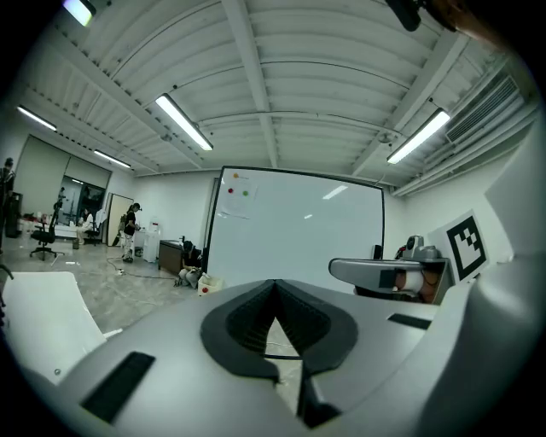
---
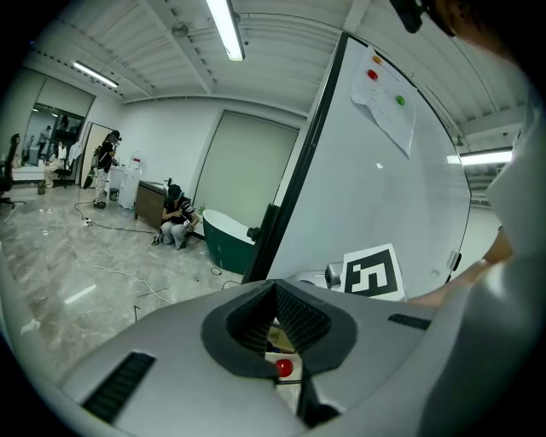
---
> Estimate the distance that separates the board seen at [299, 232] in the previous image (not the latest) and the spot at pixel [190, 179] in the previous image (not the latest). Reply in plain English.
About 12.4 ft apart.
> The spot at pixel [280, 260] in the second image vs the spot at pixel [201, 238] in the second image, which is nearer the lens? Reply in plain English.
Pretty sure it's the spot at pixel [280, 260] in the second image.
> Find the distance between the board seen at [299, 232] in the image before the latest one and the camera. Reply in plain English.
Roughly 2.6 ft.
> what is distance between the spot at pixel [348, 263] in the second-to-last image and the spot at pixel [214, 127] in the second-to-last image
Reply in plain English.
Estimated: 8.6 ft.
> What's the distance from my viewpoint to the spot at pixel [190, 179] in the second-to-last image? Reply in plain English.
Maybe 10.8 ft.
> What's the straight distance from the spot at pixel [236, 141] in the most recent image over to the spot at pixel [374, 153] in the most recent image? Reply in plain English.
Somewhere around 8.5 ft.
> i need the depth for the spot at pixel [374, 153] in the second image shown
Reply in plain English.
The depth is 0.7 ft.
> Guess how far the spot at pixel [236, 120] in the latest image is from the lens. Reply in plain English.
It's about 7.0 ft away.
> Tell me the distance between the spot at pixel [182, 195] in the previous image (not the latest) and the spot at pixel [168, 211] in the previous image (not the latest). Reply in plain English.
Roughly 2.2 ft.
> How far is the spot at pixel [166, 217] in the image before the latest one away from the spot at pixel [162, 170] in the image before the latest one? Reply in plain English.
My estimate is 5.2 ft.
